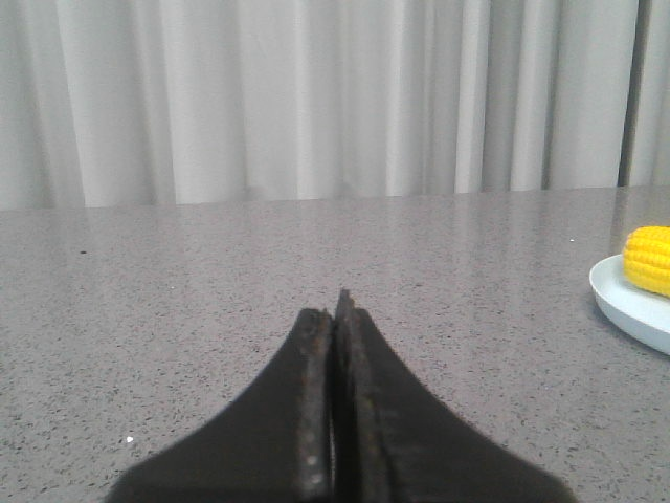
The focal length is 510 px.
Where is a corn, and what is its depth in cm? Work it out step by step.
Location: (647, 245)
Opposite edges: (646, 226), (646, 289)
Apparent size = 289 - 226 = 63 px
Real size ≈ 4.9 cm
Distance from the camera = focal length × real size / apparent size = 510 × 4.9 / 63 = 39.7 cm
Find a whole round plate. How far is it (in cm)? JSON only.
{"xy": [643, 304], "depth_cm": 38.1}
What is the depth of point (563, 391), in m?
0.29
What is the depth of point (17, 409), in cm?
28.6
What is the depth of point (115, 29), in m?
0.69
